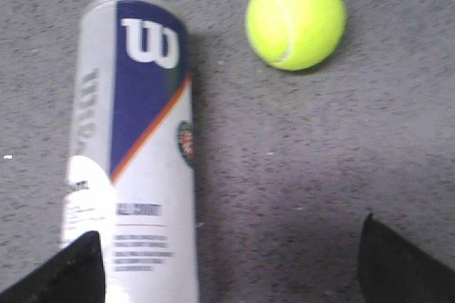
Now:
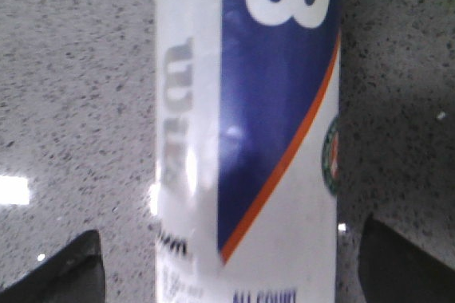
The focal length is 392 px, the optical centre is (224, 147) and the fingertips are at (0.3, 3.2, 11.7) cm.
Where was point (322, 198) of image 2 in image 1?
[177, 157]
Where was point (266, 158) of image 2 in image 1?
[138, 126]
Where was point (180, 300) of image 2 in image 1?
[79, 217]
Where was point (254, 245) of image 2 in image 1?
[132, 175]
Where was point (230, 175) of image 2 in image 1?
[117, 134]
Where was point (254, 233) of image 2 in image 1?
[132, 167]
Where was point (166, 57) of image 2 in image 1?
[81, 82]
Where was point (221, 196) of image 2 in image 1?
[112, 146]
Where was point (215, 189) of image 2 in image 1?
[109, 142]
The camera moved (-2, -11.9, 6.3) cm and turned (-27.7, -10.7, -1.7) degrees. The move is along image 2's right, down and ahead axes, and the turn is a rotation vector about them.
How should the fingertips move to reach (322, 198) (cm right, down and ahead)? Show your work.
Match in image 1: (177, 157)
Lens distortion: small
Corrected for the turn = (177, 157) rotated by (27.7, 10.7, 1.7) degrees = (254, -47)
Disparity in y = -47 - 198 = -245 px
Pixels from centre = -47 - 147 = -194 px
Depth = (focal length * move down - pixels from centre * move ahead) / disparity = (392 * (-11.9) - (-194) * 6.3) / (-245) = (-4664.8 - (-1222.2)) / (-245) = -3442.6 / (-245) = 14.1 cm
Right of the camera = (x - centre x) * depth / focal length = (322 - 224) * 14.1 / 392 = 3.5 cm
Down from the camera = (y - centre y) * depth / focal length = (198 - 147) * 14.1 / 392 = 1.8 cm
Offset = (right, down, depth) - fingertips = (3.5, 1.8, 14.1) - (0.3, 3.2, 11.7) = (3.2, -1.4, 2.4) cm
Between the fingers? no
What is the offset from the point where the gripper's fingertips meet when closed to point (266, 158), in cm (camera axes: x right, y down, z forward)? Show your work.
Match in image 1: (138, 126)
Lens distortion: small
Corrected for the turn = (138, 126) rotated by (27.7, 10.7, 1.7) degrees = (210, -85)
Disparity in y = -85 - 158 = -243 px
Pixels from centre = -85 - 147 = -232 px
Depth = (focal length * move down - pixels from centre * move ahead) / disparity = (392 * (-11.9) - (-232) * 6.3) / (-243) = (-4664.8 - (-1461.6)) / (-243) = -3203.2 / (-243) = 13.2 cm
Right of the camera = (x - centre x) * depth / focal length = (266 - 224) * 13.2 / 392 = 1.4 cm
Down from the camera = (y - centre y) * depth / focal length = (158 - 147) * 13.2 / 392 = 0.4 cm
Offset = (right, down, depth) - fingertips = (1.4, 0.4, 13.2) - (0.3, 3.2, 11.7) = (1.1, -2.8, 1.5) cm
Between the fingers? no
